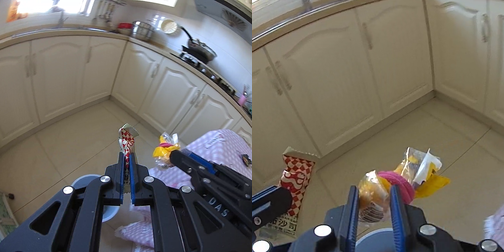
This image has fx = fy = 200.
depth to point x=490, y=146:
99 centimeters
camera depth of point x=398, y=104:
125 centimeters
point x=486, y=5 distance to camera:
69 centimeters
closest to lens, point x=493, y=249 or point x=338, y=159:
Point x=493, y=249
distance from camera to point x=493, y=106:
99 centimeters
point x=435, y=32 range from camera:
106 centimeters
